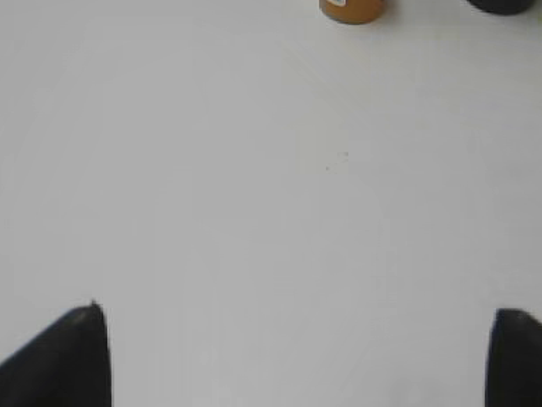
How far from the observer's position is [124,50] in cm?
45.7

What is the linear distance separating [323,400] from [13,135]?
0.24 metres

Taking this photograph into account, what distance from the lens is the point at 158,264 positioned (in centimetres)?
35.5

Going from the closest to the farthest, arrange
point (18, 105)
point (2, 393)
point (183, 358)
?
1. point (2, 393)
2. point (183, 358)
3. point (18, 105)

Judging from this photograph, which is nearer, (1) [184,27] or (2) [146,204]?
(2) [146,204]

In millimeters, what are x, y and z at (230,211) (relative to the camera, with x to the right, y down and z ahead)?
(-22, 4, 376)

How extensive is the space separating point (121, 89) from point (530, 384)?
371mm

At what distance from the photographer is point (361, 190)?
38.6 cm

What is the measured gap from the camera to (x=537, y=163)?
15.74 inches

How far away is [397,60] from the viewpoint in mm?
455

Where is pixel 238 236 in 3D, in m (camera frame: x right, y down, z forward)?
(-0.017, 0.017, 0.366)

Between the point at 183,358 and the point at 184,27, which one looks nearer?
the point at 183,358

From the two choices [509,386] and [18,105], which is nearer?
[509,386]

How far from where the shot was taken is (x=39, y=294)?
34.4 centimetres

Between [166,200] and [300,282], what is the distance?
9.0 centimetres

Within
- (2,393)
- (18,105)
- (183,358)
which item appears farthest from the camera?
(18,105)

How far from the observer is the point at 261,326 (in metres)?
0.33

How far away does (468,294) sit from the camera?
0.35 metres

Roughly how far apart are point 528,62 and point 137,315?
30.6 cm

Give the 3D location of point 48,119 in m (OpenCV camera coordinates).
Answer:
(-0.135, -0.051, 0.417)

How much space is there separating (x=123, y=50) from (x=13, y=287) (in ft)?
0.60

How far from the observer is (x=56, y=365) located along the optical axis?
0.10 metres

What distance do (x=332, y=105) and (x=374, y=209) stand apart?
85 mm
